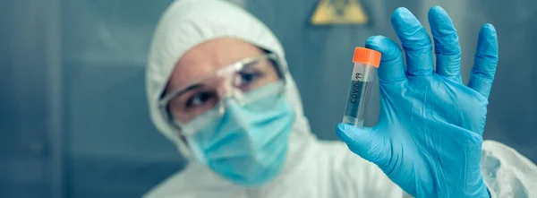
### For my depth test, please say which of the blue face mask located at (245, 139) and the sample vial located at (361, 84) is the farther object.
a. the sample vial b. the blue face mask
b.

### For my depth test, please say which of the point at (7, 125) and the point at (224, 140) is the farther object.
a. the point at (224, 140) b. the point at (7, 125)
b.

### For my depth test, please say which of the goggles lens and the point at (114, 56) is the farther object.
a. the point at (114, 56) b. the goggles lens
a.

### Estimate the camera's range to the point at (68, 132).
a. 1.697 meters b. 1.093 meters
b.

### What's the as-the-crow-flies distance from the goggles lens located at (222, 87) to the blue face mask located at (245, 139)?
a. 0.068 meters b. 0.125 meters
a.

